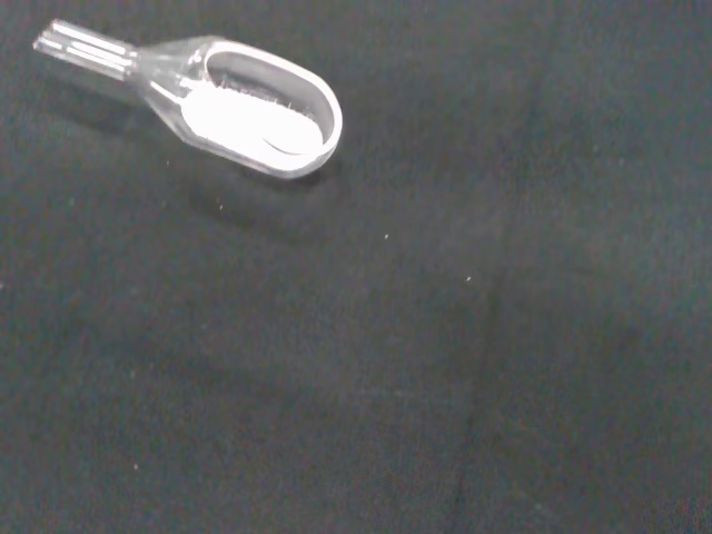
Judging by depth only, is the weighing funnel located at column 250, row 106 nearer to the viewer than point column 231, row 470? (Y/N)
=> N
